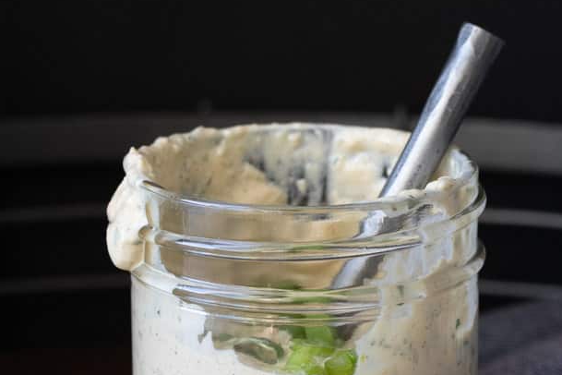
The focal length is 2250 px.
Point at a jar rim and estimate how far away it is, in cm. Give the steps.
Position in the image: (323, 207)
Edge pixels: (134, 185), (476, 182)
Size in the image = √((476 − 134)² + (185 − 182)²) = 342 px
Physical size ≈ 7.2 cm
Distance = focal length × physical size ÷ size in the image = 2250 × 7.2 ÷ 342 = 47.4 cm
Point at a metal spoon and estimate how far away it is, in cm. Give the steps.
Position in the image: (431, 132)
Edge pixels: (342, 288), (487, 32)
Size in the image = √((487 − 342)² + (288 − 32)²) = 294 px
Physical size ≈ 6.4 cm
Distance = focal length × physical size ÷ size in the image = 2250 × 6.4 ÷ 294 = 49.0 cm
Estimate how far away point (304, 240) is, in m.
0.484
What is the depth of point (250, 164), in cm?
53.2
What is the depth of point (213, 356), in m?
0.476
